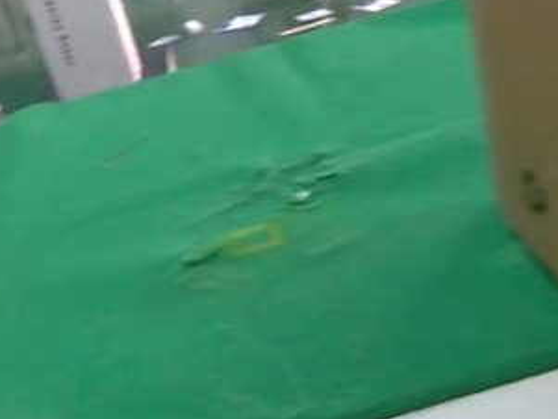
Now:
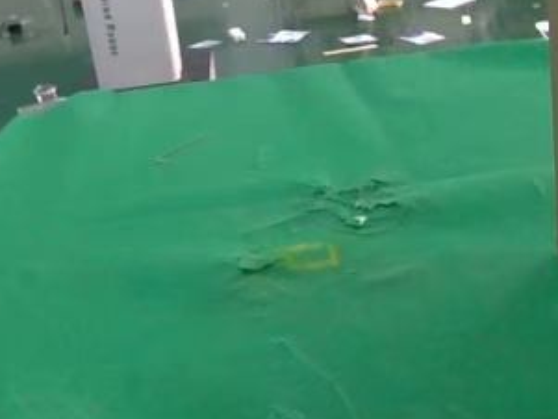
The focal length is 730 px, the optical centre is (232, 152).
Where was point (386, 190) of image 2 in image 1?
[326, 162]
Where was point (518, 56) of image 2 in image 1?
[449, 11]
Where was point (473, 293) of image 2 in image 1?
[413, 252]
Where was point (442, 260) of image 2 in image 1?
[382, 224]
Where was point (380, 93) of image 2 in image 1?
[318, 67]
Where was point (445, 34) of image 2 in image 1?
out of view
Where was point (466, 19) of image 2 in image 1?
out of view
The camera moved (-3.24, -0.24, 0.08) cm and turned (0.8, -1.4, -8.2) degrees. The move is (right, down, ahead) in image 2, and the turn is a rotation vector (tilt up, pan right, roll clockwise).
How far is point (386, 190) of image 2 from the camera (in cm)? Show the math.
Same point in image 1: (326, 162)
Lens distortion: small
With the camera's turn undone = (326, 162) rotated by (-0.8, 1.4, 8.2) degrees = (341, 187)
Disparity in x = 341 - 386 = -45 px
Pixels from centre = 341 - 232 = 109 px
Depth = (focal length * move right - pixels from centre * move ahead) / disparity = (730 * (-3.24) - 109 * 0.08) / (-45) = (-2365.2 - 8.72) / (-45) = -2373.92 / (-45) = 52.8 cm
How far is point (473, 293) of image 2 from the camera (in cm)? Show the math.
Same point in image 1: (413, 252)
Lens distortion: small
With the camera's turn undone = (413, 252) rotated by (-0.8, 1.4, 8.2) degrees = (415, 289)
Disparity in x = 415 - 473 = -58 px
Pixels from centre = 415 - 232 = 183 px
Depth = (focal length * move right - pixels from centre * move ahead) / disparity = (730 * (-3.24) - 183 * 0.08) / (-58) = (-2365.2 - 14.64) / (-58) = -2379.84 / (-58) = 41.0 cm
